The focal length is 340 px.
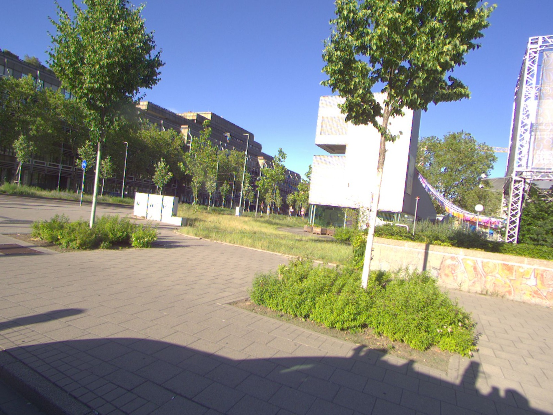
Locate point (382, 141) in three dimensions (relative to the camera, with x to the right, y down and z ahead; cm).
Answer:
(164, -98, 533)

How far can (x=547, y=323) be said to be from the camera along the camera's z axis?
569 centimetres

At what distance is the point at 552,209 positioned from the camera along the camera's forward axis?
13474 mm

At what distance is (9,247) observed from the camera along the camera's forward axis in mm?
7033

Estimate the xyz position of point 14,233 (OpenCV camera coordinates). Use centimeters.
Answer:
(-671, 65, 874)

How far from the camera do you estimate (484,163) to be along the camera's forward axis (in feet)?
219

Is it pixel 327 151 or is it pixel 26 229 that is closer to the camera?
pixel 26 229

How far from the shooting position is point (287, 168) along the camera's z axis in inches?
1512

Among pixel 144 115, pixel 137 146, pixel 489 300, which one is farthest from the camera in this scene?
pixel 137 146

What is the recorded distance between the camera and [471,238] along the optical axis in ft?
41.8

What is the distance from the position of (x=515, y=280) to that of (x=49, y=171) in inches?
2920

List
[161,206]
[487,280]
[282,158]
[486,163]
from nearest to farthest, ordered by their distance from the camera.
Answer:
[487,280]
[161,206]
[282,158]
[486,163]

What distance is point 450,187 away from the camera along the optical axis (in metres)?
66.2

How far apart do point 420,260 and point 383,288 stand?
9.33 ft

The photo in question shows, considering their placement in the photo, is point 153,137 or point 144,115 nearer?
point 144,115

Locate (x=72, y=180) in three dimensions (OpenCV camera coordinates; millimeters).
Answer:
(-41478, -5331, 69544)

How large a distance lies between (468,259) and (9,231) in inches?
461

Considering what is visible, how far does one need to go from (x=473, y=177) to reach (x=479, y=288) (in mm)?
65608

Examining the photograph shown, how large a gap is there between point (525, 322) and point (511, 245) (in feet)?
34.9

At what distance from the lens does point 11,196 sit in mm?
26241

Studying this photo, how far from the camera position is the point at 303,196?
4661 centimetres

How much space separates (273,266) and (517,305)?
5.19m

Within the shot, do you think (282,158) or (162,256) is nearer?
(162,256)
